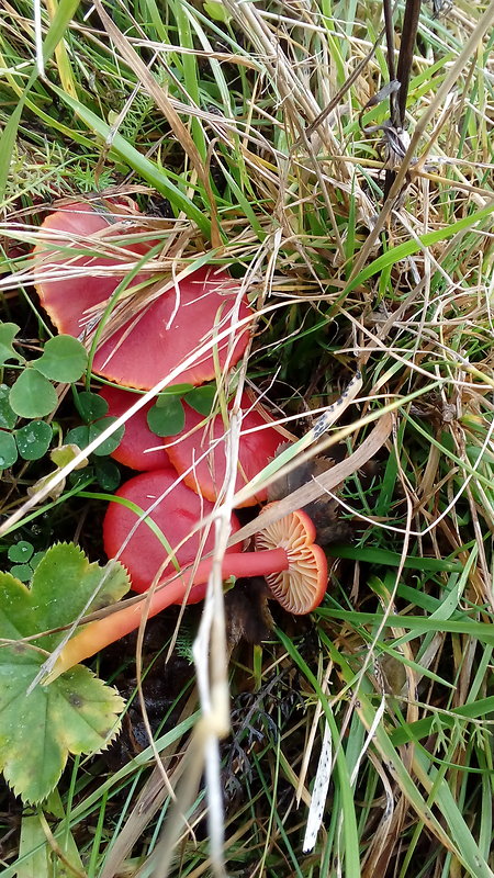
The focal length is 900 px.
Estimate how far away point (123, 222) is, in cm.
22.0
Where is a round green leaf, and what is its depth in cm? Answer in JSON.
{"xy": [63, 359], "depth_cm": 20.8}
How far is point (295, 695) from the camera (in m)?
0.218
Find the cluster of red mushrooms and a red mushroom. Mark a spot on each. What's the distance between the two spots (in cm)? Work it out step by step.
Cluster of red mushrooms: pixel (180, 453), depth ≈ 21.4 cm
Red mushroom: pixel (271, 562), depth ≈ 21.0 cm
Gap across the image ≈ 3.3 cm
Depth gap = 21.4 - 21.0 = 0.4 cm
Straight-line distance = √(gap across the image² + depth gap²) = √(3.3² + 0.4²) = 3.3 cm
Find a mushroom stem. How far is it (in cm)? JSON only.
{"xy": [161, 601], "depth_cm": 19.0}
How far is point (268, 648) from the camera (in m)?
0.225
